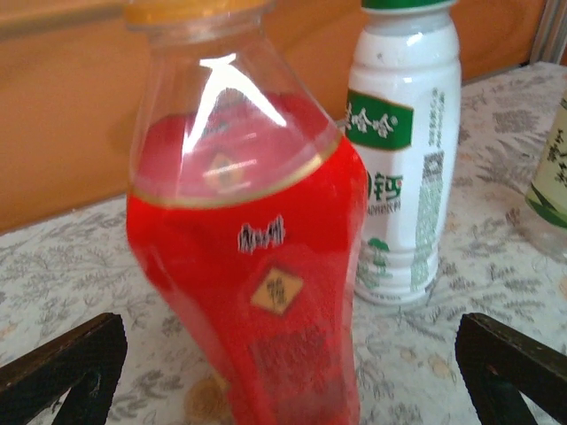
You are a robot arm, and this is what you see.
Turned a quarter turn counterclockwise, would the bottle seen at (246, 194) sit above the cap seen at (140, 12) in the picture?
Yes
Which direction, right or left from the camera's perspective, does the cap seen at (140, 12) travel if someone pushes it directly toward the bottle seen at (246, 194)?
Right
